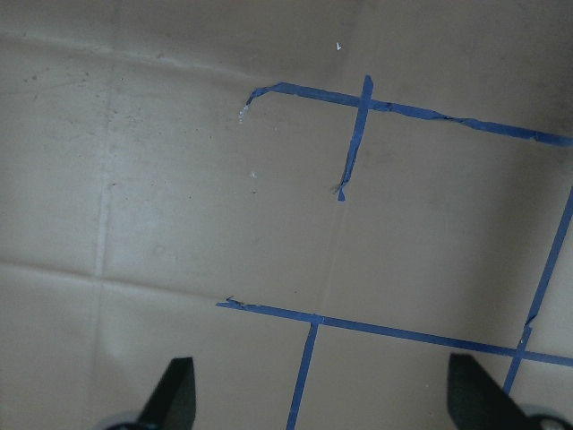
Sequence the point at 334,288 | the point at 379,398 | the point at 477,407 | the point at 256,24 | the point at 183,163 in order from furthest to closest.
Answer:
the point at 379,398, the point at 334,288, the point at 183,163, the point at 256,24, the point at 477,407

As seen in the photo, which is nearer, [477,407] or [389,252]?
[477,407]

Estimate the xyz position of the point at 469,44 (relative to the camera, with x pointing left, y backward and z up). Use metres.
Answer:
(-0.175, -0.407, 0.165)

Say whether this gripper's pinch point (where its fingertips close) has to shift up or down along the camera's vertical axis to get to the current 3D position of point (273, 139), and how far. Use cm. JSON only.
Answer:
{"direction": "up", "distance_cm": 13.5}

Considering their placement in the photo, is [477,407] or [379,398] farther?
[379,398]

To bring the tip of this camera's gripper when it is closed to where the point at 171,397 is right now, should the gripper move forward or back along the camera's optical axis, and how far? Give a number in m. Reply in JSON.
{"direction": "back", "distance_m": 0.042}

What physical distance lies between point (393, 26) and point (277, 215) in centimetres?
22.2

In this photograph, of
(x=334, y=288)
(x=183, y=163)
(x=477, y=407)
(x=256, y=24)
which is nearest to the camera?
(x=477, y=407)

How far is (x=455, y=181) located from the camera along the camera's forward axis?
437 millimetres

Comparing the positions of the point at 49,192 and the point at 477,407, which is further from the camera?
the point at 49,192

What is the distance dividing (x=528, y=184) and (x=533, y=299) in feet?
0.44

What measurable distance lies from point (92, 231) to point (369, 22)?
14.19 inches

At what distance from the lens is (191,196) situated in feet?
1.45

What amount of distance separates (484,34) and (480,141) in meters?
0.10

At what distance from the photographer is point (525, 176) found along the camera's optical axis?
1.431 ft

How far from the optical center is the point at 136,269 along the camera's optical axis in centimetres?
46.0

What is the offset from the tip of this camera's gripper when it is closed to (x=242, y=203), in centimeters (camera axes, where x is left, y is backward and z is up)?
(6.4, -28.3, 6.9)

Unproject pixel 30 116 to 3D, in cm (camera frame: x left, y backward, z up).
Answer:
(26.8, -42.2, 9.9)

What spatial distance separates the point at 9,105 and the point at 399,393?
53.6 cm

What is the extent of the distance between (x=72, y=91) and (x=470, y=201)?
42.8cm

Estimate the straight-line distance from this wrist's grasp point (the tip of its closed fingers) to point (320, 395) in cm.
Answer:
37.3

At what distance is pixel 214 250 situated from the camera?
1.492 ft

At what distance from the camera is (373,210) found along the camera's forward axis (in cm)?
44.4

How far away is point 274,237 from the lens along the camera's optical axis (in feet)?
1.48

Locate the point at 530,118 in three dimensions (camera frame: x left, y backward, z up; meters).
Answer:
(-0.244, -0.423, 0.096)

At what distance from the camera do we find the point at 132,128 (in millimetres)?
425

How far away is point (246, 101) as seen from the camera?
0.42m
